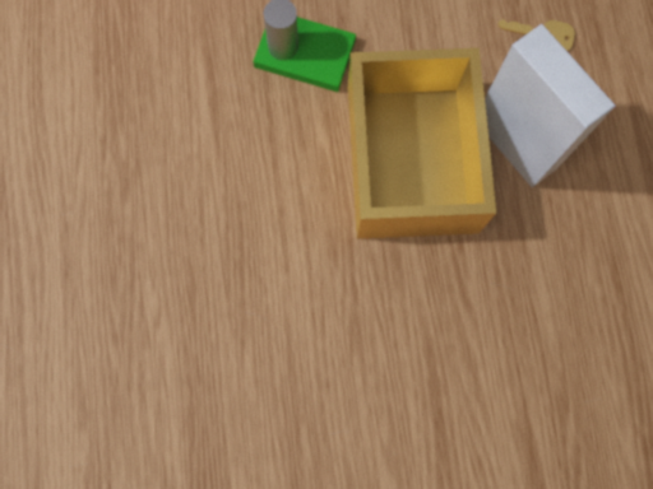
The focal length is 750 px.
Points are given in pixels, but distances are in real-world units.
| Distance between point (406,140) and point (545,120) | 11 centimeters |
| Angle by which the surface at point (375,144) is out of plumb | 90 deg |
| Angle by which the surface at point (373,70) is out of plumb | 0 deg |
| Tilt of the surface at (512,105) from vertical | 0 deg |
